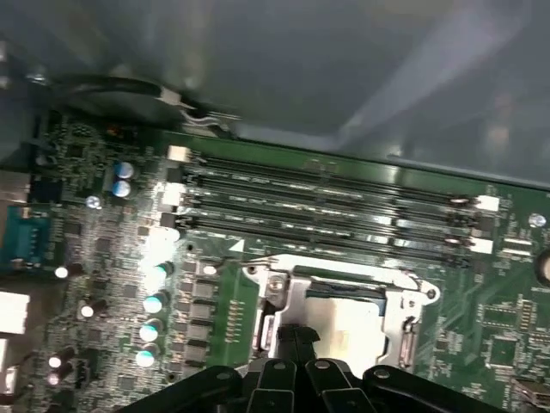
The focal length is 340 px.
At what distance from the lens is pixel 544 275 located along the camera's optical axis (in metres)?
0.176

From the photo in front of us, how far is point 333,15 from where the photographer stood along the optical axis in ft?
0.220

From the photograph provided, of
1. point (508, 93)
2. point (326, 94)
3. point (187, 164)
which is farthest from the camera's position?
point (187, 164)

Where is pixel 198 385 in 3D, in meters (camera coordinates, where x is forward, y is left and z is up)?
(0.099, 0.022, -0.051)

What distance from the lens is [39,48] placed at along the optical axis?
9.5 cm

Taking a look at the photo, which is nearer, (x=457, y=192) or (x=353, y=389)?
(x=353, y=389)

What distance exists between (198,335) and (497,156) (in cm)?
15.4

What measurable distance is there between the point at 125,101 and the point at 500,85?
125 millimetres

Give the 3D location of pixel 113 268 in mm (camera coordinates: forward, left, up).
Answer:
(168, 79, -29)

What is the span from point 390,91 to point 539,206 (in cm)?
14.2

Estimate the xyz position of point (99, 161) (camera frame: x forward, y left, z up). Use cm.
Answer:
(16.8, 8.6, 2.4)

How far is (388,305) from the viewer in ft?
0.556

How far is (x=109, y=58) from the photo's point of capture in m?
0.100

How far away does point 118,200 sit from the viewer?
168 mm

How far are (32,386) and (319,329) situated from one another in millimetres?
143

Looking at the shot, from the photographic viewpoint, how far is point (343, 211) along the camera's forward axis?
6.80 inches

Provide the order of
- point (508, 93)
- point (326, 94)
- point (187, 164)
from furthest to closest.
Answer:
1. point (187, 164)
2. point (326, 94)
3. point (508, 93)

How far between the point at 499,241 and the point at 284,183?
0.390ft

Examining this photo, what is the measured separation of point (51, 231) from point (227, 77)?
0.124 m

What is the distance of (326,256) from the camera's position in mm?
173

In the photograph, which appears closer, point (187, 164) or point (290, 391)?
point (290, 391)

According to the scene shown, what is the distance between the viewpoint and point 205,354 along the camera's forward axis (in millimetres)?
170

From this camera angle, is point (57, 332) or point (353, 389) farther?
point (57, 332)
